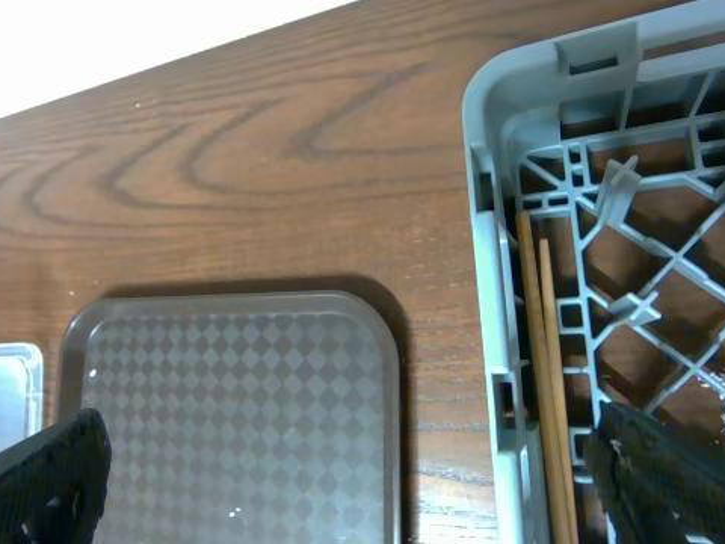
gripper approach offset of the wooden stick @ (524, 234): 185 millimeters
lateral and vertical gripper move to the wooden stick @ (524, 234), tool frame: 101 millimeters to the right, 24 millimeters down
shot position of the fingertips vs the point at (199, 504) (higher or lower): higher
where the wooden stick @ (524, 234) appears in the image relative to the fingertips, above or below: above
